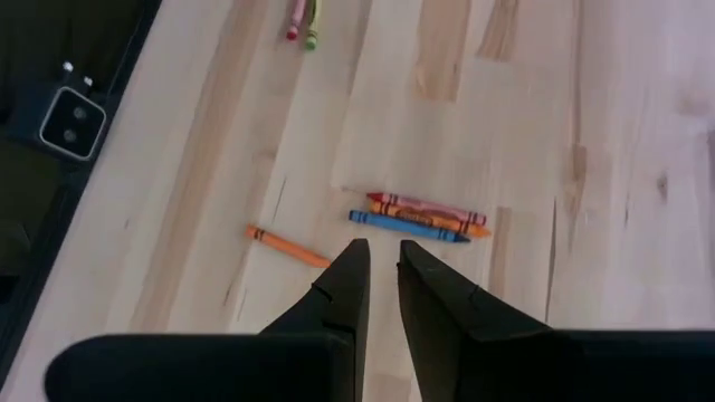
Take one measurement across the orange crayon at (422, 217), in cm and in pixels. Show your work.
Actual span ≈ 9.2 cm
Edge pixels: (370, 204), (490, 234)
Span in pixels = sqrt((490 - 370)^2 + (234 - 204)^2) = 124 px
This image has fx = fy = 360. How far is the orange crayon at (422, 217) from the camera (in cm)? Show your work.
Distance from the camera = focal length * actual span / span in pixels = 360 * 9.2 / 124 = 26.7 cm
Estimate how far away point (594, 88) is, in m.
0.305
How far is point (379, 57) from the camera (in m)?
0.312
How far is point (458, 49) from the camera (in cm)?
31.4
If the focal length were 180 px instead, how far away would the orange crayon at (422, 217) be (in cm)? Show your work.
Distance from the camera = focal length * actual span / span in pixels = 180 * 9.2 / 124 = 13.4 cm
